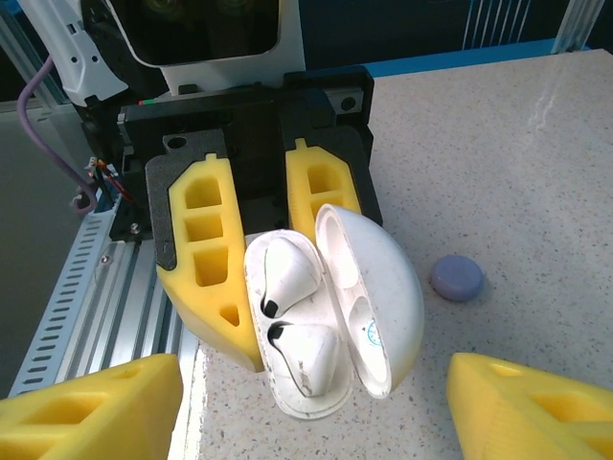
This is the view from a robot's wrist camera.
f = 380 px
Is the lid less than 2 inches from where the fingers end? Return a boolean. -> true
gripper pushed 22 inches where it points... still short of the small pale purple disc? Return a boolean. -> false
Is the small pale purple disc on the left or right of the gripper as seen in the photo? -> right
